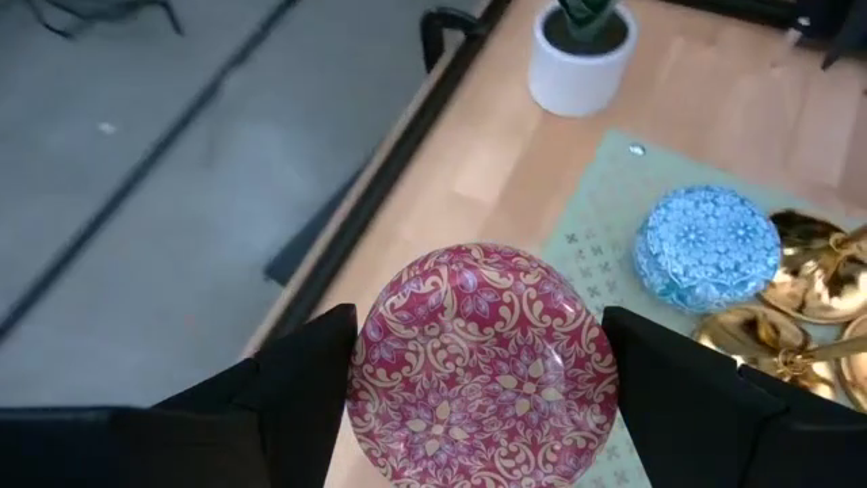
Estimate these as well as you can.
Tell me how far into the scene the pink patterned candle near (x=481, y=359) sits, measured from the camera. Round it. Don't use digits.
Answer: ten centimetres
